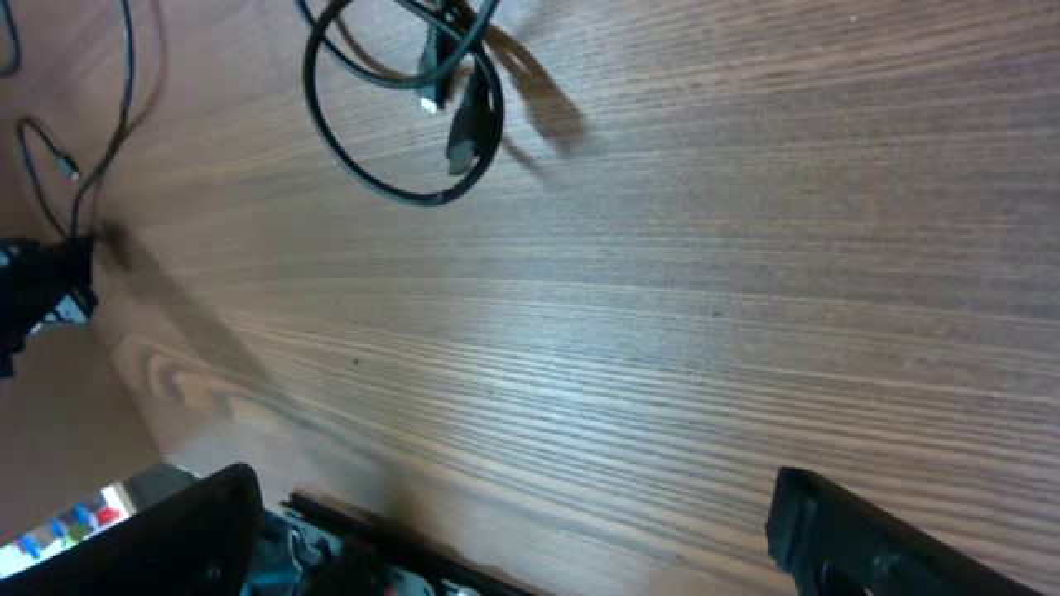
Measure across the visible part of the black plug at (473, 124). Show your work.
True size ≈ 1.9 cm
Edge pixels: (454, 117), (493, 133)
Size in pixels = √((493 − 454)² + (133 − 117)²) = 42 px
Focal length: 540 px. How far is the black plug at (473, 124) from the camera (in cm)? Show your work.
Depth = focal length × true size / size in pixels = 540 × 1.9 / 42 = 24.4 cm
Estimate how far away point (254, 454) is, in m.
0.628
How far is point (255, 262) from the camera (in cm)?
45.0
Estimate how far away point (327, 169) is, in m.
0.353
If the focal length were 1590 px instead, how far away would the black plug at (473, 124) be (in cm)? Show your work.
Depth = focal length × true size / size in pixels = 1590 × 1.9 / 42 = 71.9 cm
